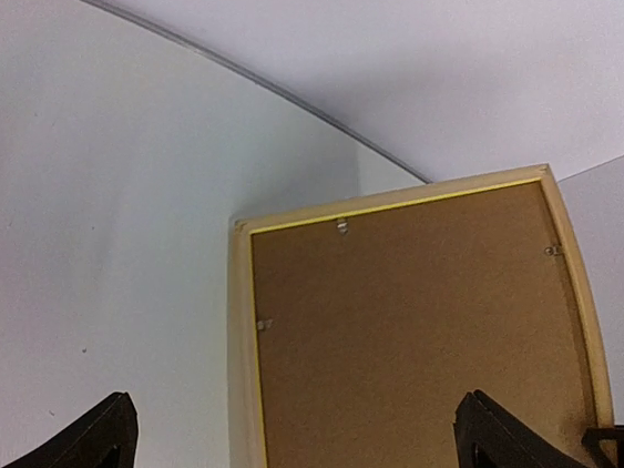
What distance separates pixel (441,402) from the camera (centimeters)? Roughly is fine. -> Approx. 29 centimeters.
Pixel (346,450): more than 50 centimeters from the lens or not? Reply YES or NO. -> NO.
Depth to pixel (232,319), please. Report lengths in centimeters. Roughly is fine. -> Approx. 37 centimeters.
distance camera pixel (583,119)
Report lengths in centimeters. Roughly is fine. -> Approx. 55 centimeters.
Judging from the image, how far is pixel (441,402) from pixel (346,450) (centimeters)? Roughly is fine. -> Approx. 9 centimeters.
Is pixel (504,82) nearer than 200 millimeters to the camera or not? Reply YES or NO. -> NO.
